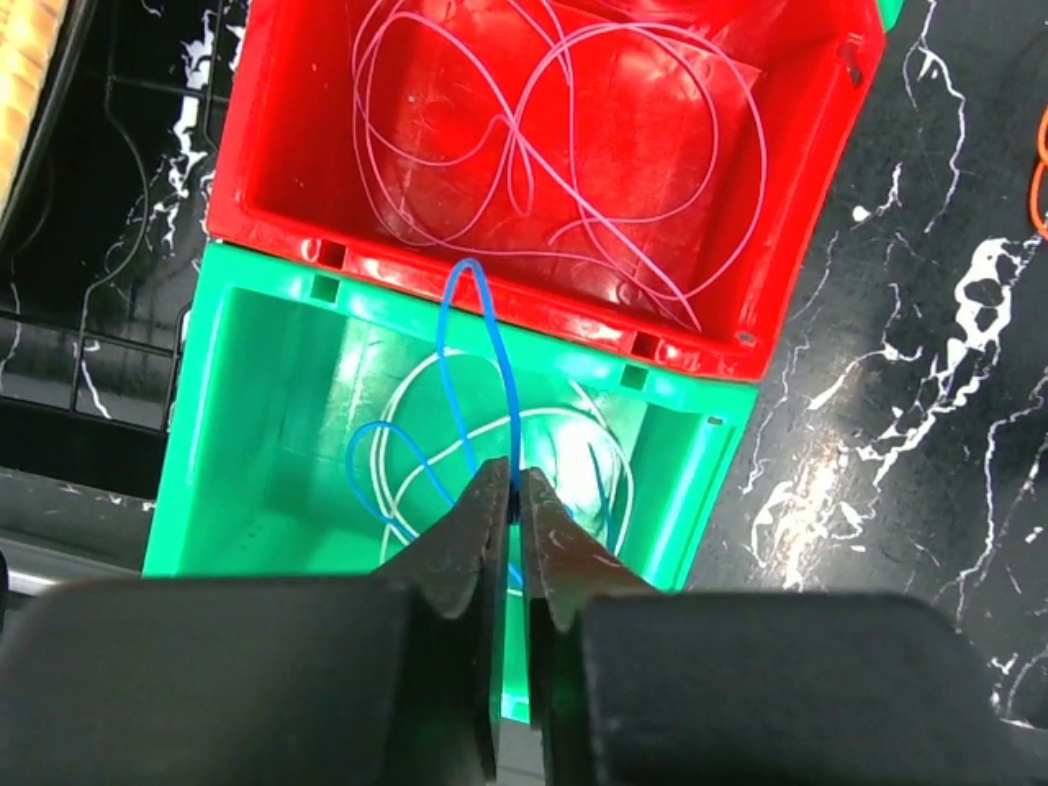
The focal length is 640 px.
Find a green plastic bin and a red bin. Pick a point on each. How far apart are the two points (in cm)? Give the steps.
Green plastic bin: pixel (300, 352), depth ≈ 24.9 cm
Red bin: pixel (652, 115), depth ≈ 23.6 cm
Difference across the image ≈ 16.1 cm
Depth difference = 24.9 - 23.6 = 1.3 cm
Straight-line distance = √(difference across the image² + depth difference²) = √(16.1² + 1.3²) = 16.2 cm
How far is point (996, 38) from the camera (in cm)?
23.5
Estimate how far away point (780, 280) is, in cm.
21.1
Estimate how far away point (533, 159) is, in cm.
23.7
